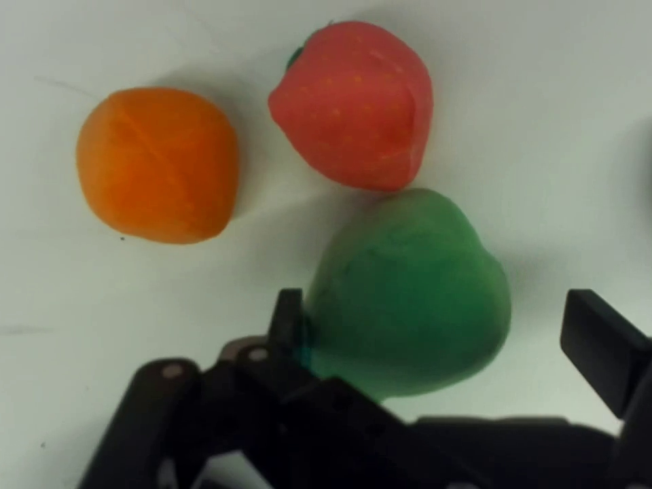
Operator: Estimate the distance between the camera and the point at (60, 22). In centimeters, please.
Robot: The camera is 19.9 centimeters from the point at (60, 22).
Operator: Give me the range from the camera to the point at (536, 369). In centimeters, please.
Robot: Close to 19.3 centimeters.
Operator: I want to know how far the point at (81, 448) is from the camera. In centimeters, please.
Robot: I'd say 22.1 centimeters.
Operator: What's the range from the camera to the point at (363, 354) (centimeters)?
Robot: The camera is 14.6 centimeters from the point at (363, 354).
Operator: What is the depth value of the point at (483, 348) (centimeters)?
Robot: 14.3 centimeters from the camera.
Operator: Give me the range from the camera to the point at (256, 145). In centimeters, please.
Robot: Somewhere near 19.6 centimeters.
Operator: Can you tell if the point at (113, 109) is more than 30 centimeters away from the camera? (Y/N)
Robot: N
